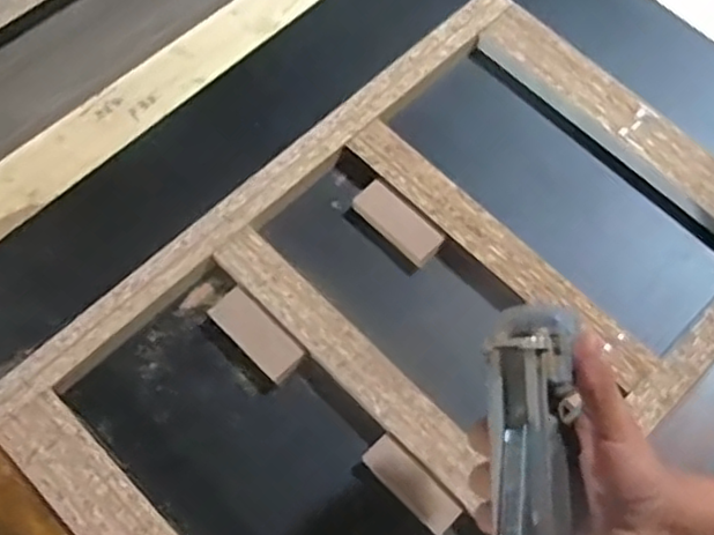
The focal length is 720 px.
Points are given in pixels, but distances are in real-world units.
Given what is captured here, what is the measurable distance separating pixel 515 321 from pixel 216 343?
31.1cm

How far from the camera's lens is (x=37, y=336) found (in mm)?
634

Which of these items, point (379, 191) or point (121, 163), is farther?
point (121, 163)

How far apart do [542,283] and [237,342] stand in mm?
246

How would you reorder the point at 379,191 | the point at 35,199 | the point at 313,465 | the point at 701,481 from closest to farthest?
the point at 701,481 → the point at 313,465 → the point at 379,191 → the point at 35,199

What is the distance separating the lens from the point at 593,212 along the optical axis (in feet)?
2.04

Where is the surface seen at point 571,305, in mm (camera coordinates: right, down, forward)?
(171, 31, 556)

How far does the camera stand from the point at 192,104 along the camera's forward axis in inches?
28.33

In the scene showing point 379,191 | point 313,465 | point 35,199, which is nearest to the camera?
point 313,465

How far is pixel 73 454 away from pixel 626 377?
0.41 m

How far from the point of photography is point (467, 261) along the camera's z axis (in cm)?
58.6

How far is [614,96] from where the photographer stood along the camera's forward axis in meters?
0.64

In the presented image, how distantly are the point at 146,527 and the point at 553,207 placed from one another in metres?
0.41

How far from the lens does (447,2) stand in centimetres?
73.4

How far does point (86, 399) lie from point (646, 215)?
1.571 feet

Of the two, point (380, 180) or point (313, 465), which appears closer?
point (313, 465)

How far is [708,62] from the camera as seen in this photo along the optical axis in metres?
0.66

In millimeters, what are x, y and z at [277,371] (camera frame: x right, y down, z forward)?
(-59, 82, 569)

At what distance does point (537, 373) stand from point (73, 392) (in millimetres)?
393

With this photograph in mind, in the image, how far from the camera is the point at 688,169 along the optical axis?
59.8 cm

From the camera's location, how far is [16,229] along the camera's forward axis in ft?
2.21

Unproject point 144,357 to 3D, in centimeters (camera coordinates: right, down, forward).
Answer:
(-16.2, 7.2, 58.6)
